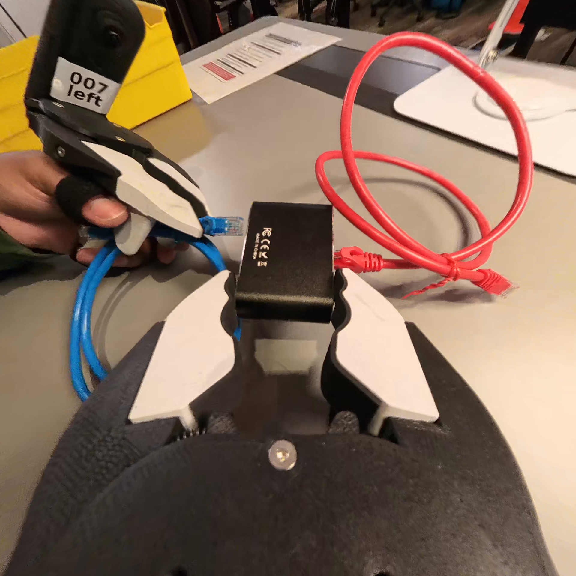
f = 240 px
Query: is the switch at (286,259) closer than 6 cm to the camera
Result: no
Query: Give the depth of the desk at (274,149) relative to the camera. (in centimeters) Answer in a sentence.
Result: The estimated depth of the desk at (274,149) from the camera is 30.4 cm.
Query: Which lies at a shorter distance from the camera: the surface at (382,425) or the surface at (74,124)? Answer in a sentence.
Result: Between the surface at (382,425) and the surface at (74,124), the lens is nearest to the surface at (382,425).
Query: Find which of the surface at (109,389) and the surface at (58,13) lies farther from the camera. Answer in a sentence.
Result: Of the surface at (109,389) and the surface at (58,13), the one sitting further away is the surface at (58,13).
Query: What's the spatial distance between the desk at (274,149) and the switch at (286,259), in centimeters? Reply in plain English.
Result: Straight-line distance, the desk at (274,149) to the switch at (286,259): 23.3 cm.
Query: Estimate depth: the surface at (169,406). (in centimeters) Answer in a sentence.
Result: The estimated depth of the surface at (169,406) from the camera is 6.3 cm.
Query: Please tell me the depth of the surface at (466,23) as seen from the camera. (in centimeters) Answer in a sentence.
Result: Along the camera's viewing axis, the surface at (466,23) is 243.0 cm out.
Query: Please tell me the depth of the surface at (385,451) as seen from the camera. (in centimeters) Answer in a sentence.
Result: The surface at (385,451) lies at roughly 5.0 cm from the camera.
